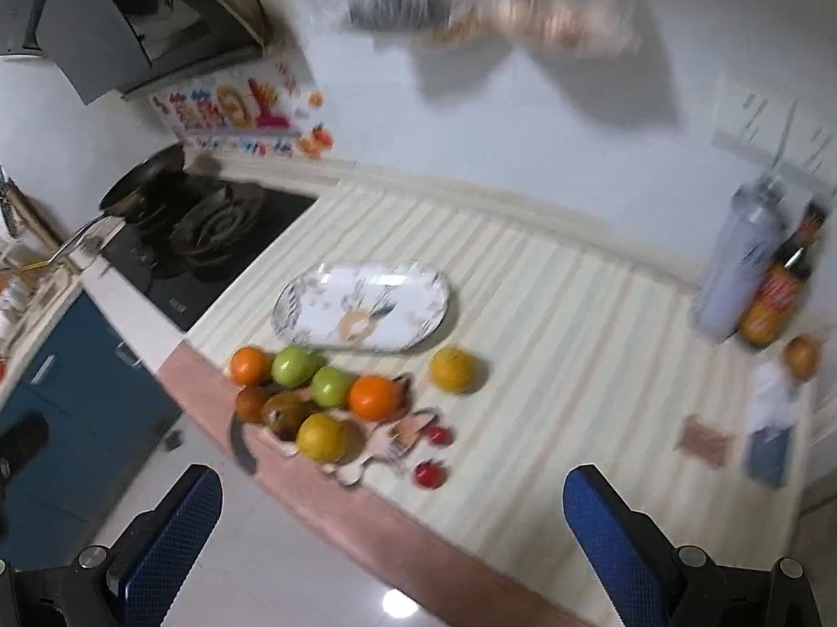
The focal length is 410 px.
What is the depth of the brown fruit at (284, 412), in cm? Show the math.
True span ≈ 5.6 cm
Opposite edges: (272, 432), (296, 395)
Span in the image = √((296 - 272)² + (432 - 395)²) = 44 px
Depth = focal length · true span / span in the image = 410 · 5.6 / 44 = 52.2 cm
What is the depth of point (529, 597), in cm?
36.4
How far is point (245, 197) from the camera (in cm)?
87.5
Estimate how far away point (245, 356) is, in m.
0.580
